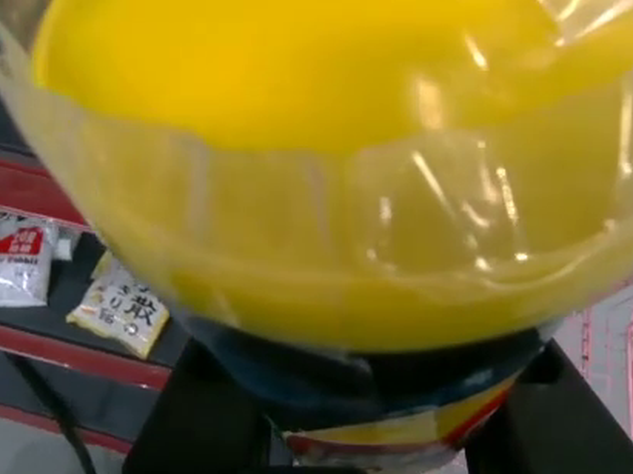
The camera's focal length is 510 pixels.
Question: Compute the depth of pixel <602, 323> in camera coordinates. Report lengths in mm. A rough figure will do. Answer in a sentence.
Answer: Along the camera's viewing axis, pixel <602, 323> is 741 mm out.

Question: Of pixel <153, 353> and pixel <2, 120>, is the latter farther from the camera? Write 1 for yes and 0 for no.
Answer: 0

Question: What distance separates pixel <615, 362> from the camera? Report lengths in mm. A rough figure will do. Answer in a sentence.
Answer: Pixel <615, 362> sits 726 mm from the camera.

